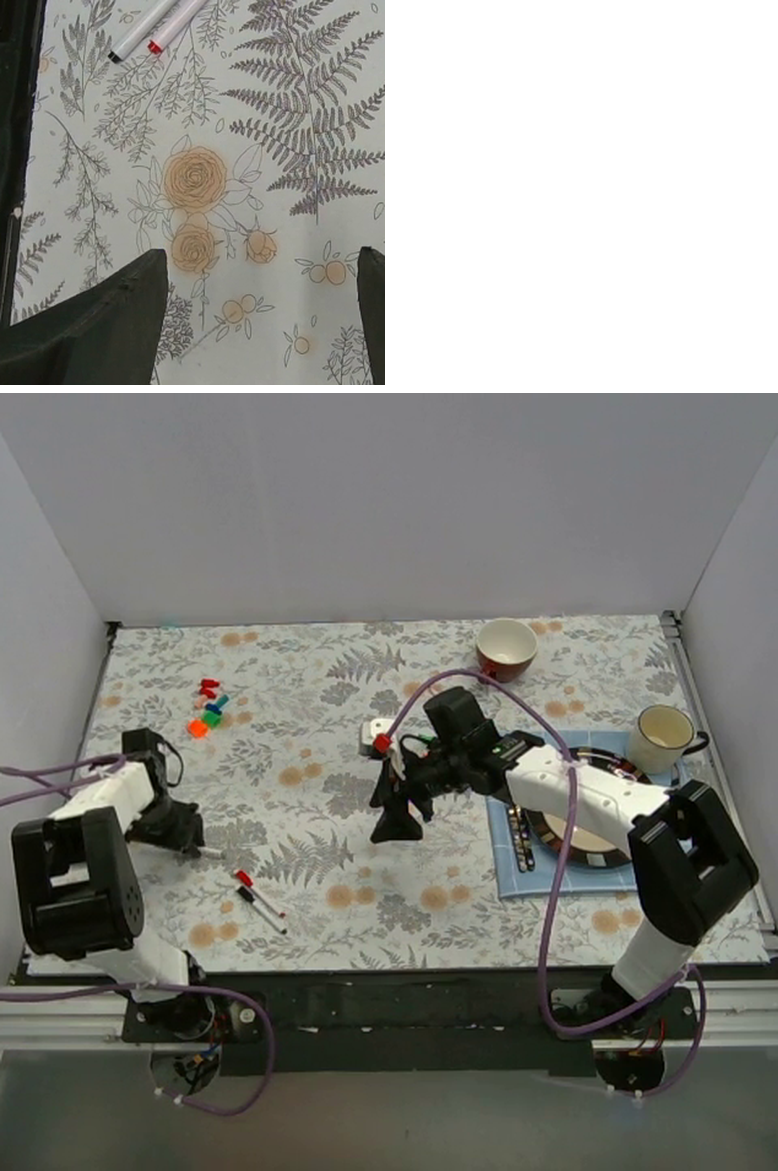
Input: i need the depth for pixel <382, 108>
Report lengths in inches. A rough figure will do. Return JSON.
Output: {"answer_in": 10}
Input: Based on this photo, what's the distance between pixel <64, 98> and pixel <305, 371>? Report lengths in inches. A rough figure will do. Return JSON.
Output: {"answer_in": 9}
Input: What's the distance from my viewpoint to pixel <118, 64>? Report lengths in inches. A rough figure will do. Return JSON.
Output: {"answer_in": 13}
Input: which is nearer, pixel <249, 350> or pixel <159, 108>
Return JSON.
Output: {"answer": "pixel <249, 350>"}
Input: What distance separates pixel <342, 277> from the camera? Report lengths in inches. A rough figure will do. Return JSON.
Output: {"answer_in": 10}
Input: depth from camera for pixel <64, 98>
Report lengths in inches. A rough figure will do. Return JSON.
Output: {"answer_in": 13}
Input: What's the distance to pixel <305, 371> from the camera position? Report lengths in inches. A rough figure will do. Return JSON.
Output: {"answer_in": 10}
